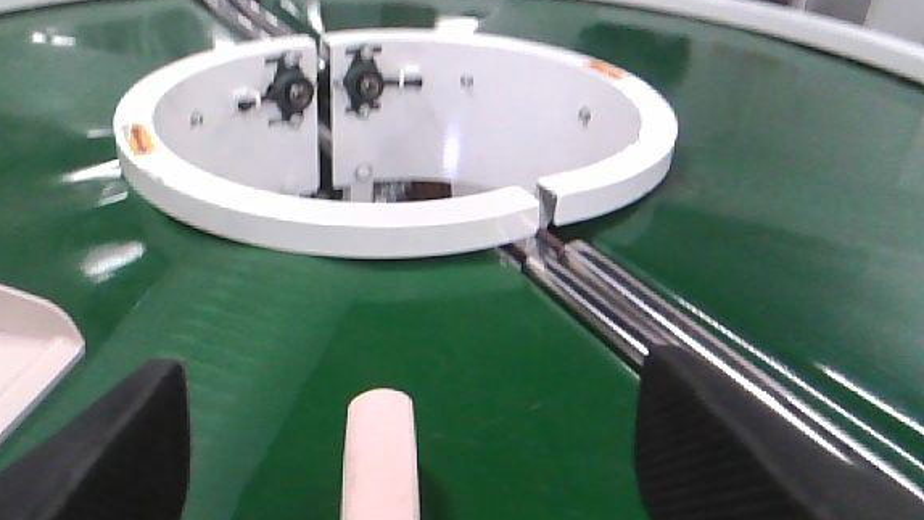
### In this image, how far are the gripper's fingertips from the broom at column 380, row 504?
289 millimeters

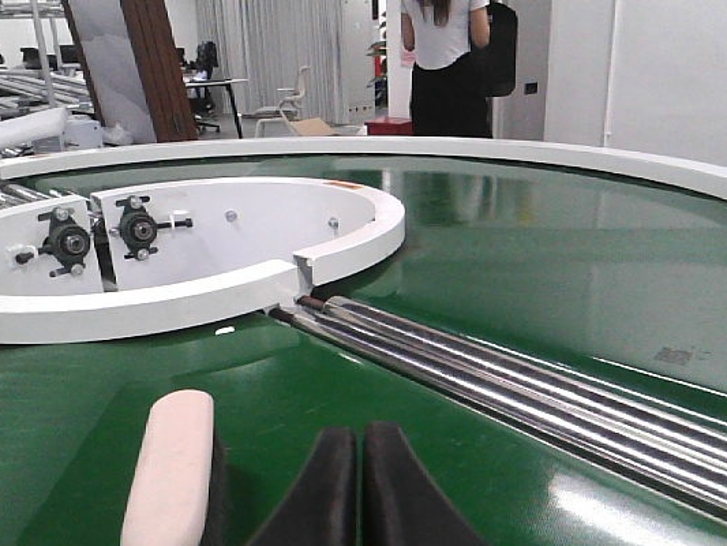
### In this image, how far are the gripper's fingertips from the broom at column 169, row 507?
210 millimeters

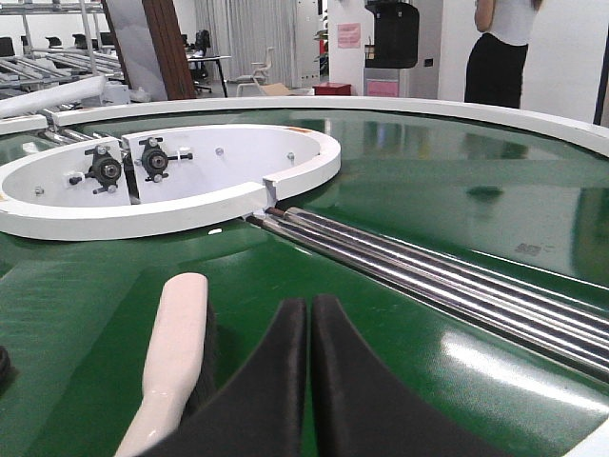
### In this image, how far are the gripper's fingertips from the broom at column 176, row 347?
215 millimeters

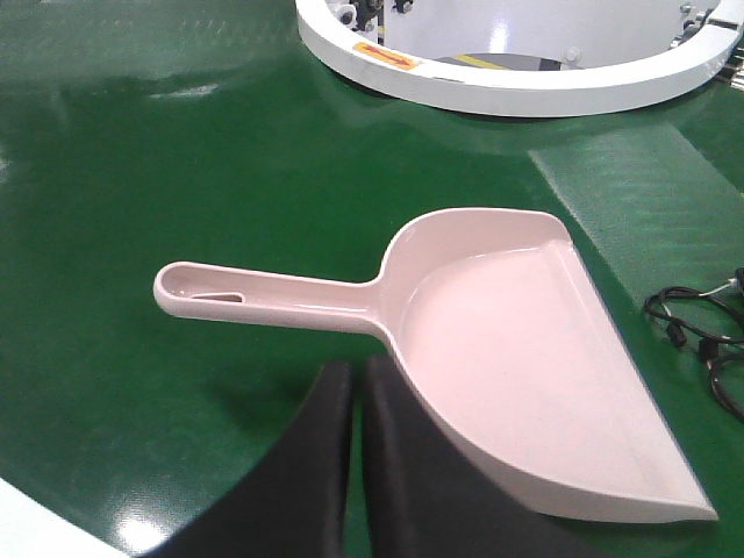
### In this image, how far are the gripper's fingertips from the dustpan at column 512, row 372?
266 millimeters

